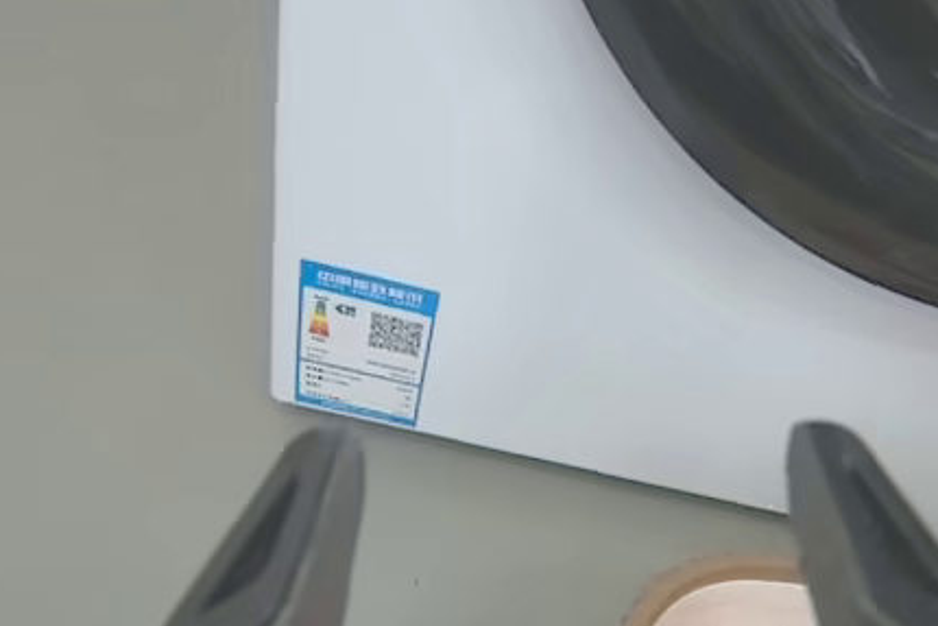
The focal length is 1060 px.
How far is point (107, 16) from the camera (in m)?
0.753
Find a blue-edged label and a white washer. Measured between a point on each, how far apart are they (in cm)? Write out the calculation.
Blue-edged label: at (369, 315), depth ≈ 50.2 cm
White washer: at (544, 299), depth ≈ 48.4 cm
Offset across the image ≈ 8.4 cm
Depth offset = 50.2 − 48.4 = 1.8 cm
Total distance = √(offset across the image² + depth offset²) = √(8.4² + 1.8²) = 8.6 cm
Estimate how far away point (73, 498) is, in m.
0.512
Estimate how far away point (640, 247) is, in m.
0.454
